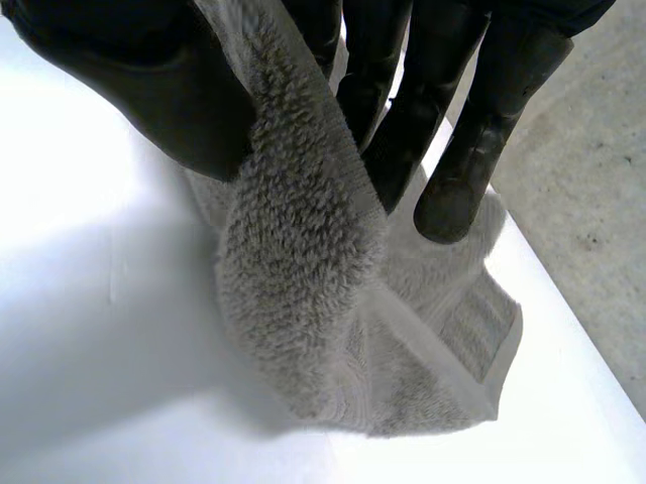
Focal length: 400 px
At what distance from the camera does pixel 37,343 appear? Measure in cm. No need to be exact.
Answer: Its depth is about 13cm.
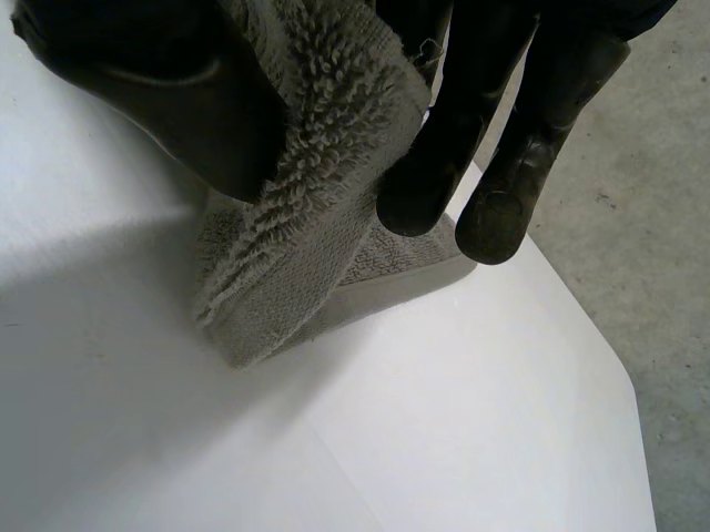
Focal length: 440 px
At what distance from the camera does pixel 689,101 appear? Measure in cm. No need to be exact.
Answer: Its depth is about 51cm.
